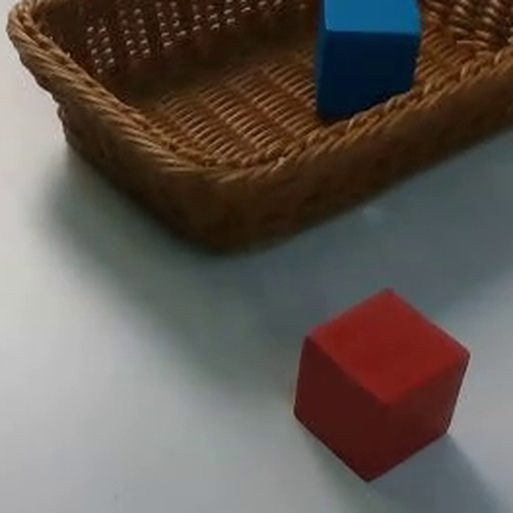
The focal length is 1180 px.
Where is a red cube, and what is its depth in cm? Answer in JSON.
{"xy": [381, 381], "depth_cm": 46.6}
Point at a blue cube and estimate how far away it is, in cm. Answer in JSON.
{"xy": [370, 41], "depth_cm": 62.3}
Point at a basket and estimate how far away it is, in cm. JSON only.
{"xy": [197, 175], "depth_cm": 52.4}
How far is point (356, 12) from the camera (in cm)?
63.1
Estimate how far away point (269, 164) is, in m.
0.53
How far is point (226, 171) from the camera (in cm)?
52.4
